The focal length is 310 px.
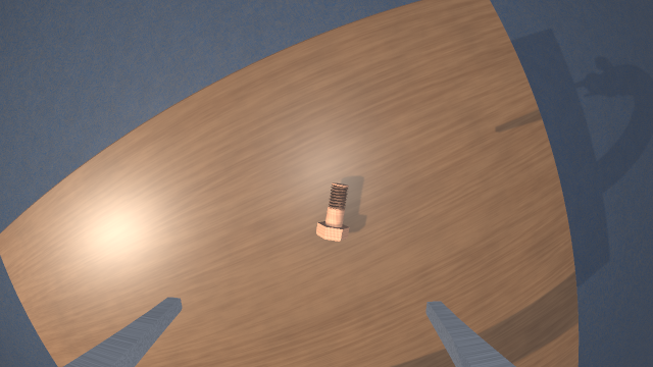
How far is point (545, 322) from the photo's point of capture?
0.385 m

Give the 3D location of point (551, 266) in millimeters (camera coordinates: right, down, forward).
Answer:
(341, 126, 376)

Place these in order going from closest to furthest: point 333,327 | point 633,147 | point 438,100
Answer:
point 438,100 < point 333,327 < point 633,147

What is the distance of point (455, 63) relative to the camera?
347 millimetres

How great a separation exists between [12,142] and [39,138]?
296 mm

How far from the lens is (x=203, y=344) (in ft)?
1.227

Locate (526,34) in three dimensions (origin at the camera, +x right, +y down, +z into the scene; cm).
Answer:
(96.4, -71.9, 116.3)

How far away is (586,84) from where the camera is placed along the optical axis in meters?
1.189

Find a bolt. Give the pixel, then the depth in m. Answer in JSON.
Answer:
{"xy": [335, 215], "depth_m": 0.335}

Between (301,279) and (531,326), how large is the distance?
373 mm

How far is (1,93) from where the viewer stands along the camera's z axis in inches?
43.92

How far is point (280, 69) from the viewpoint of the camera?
0.344 metres

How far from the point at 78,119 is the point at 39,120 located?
338 millimetres

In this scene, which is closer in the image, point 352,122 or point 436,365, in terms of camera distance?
point 352,122

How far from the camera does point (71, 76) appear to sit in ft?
3.718

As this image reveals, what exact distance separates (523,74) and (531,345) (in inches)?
16.63

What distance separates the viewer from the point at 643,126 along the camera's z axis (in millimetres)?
1217

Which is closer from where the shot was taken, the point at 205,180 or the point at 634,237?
the point at 205,180
